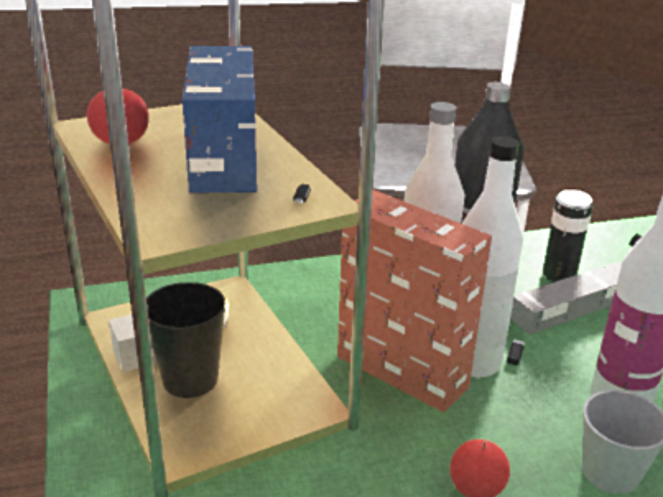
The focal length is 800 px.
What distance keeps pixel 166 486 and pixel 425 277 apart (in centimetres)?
34.2

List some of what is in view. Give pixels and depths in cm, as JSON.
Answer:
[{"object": "box", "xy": [219, 119], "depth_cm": 74.8}, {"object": "cup", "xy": [190, 346], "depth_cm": 87.5}, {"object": "can", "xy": [566, 236], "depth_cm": 112.8}]

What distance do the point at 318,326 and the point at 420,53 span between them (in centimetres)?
133.1

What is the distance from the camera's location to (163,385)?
0.936m

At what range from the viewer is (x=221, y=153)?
2.514 feet

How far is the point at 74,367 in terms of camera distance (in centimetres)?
98.9

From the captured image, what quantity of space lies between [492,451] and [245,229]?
33.6 cm

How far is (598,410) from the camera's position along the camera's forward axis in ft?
2.799

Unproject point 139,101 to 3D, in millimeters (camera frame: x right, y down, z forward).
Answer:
(-202, -154, 856)

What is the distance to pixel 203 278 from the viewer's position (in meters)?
1.163

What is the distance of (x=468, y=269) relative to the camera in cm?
83.8

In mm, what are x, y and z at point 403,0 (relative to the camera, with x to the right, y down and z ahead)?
(193, -660, 2133)

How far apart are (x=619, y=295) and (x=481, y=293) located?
0.508 feet

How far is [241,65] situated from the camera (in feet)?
2.704

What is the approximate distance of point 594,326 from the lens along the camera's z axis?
1084 millimetres
